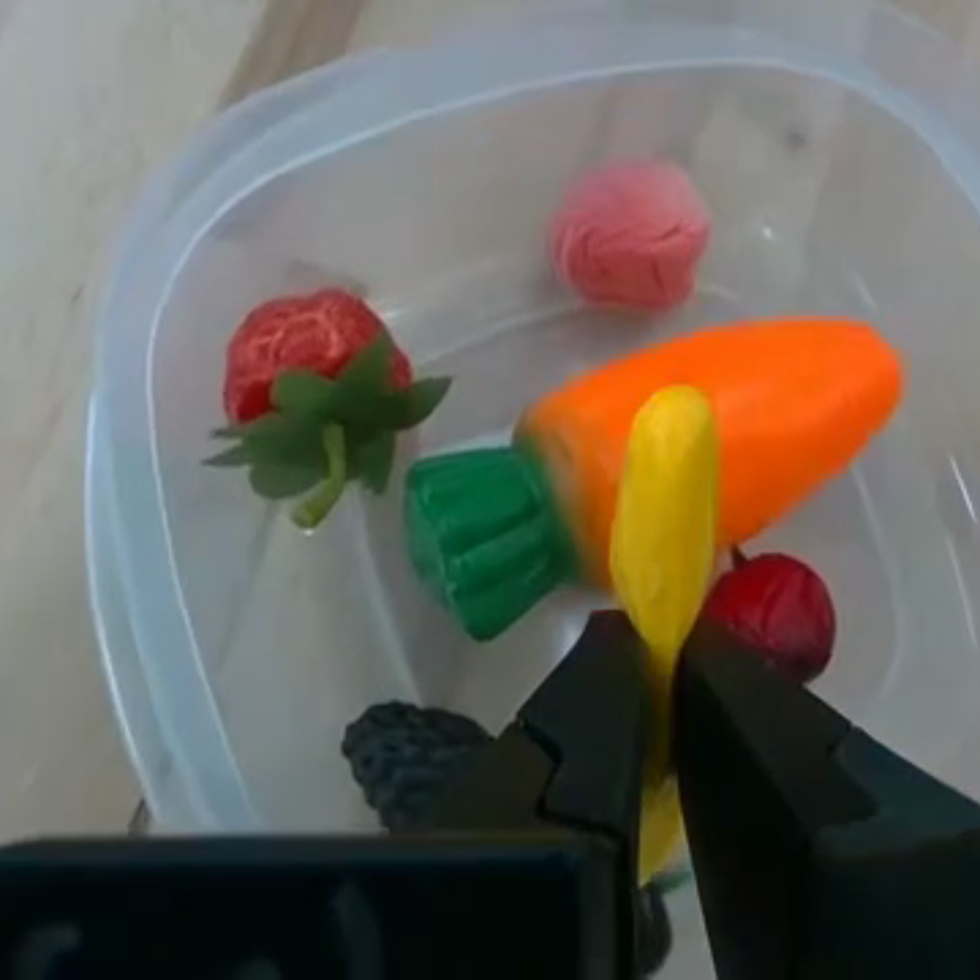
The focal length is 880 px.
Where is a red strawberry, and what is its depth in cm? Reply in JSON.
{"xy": [298, 360], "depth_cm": 14.4}
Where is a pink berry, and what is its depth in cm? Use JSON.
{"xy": [630, 230], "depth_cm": 17.3}
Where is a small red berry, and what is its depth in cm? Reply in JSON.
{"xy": [774, 611], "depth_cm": 16.5}
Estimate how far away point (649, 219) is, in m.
0.173
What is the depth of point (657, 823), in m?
0.095
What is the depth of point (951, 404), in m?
0.217
